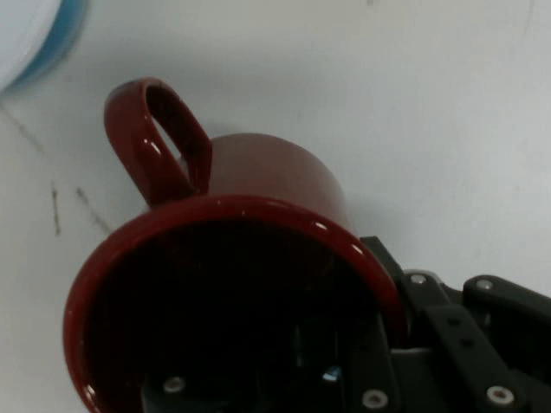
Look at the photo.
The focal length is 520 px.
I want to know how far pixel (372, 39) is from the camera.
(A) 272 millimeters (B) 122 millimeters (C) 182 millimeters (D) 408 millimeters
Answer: A
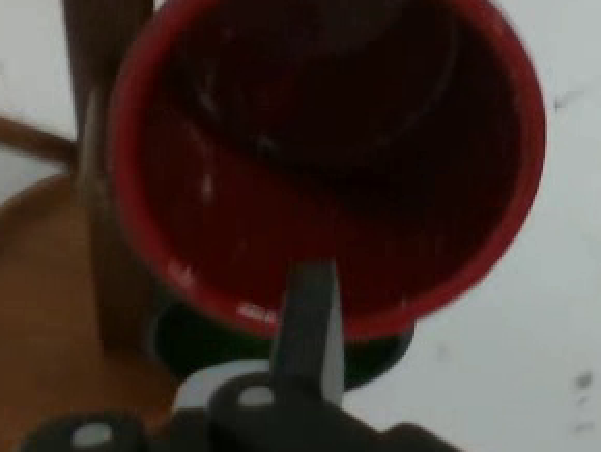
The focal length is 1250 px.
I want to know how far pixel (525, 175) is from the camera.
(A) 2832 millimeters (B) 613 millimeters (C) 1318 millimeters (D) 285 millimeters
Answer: D
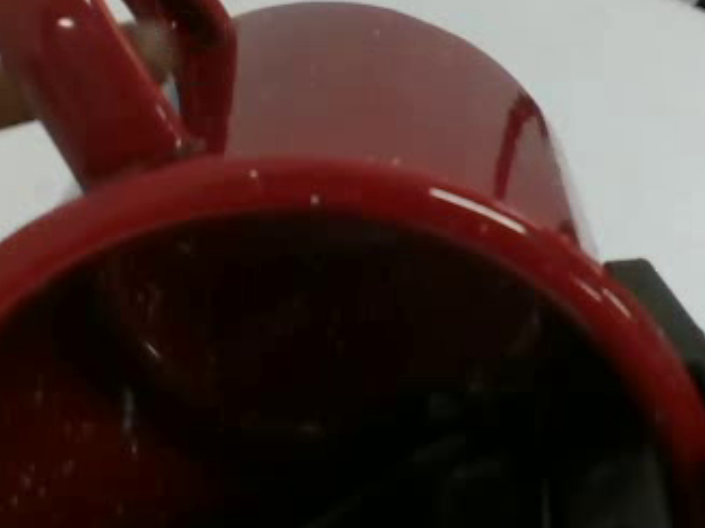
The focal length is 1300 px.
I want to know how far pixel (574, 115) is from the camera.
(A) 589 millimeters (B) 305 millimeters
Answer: A
